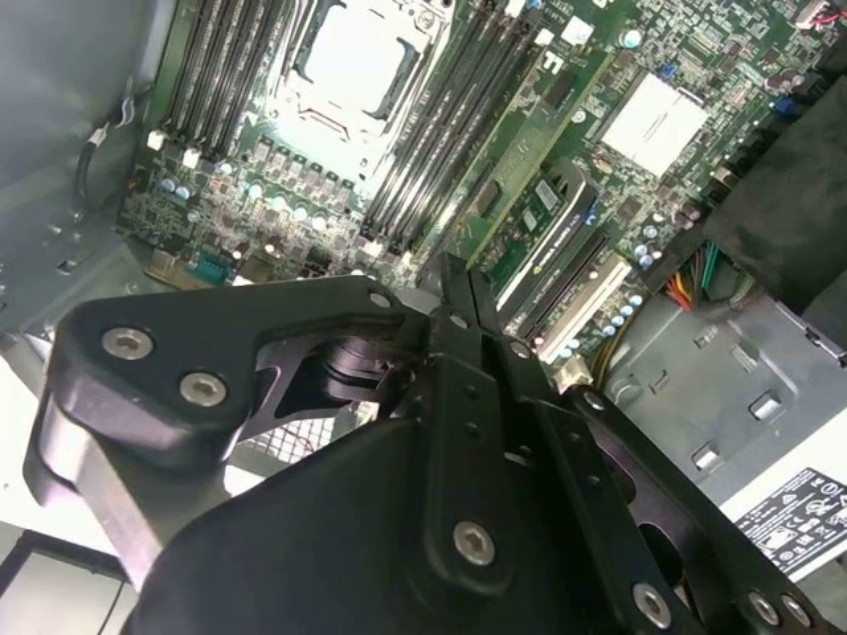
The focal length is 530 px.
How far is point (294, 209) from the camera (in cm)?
31.9
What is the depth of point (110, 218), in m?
0.31
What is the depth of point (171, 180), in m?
0.30
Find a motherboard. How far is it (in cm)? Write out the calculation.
Position in the image: (536, 139)
Edge pixels: (129, 183), (725, 183)
Size in the image = 725 - 129 = 596 px
Physical size ≈ 35.1 cm
Depth = focal length × physical size / size in the image = 530 × 35.1 / 596 = 31.2 cm
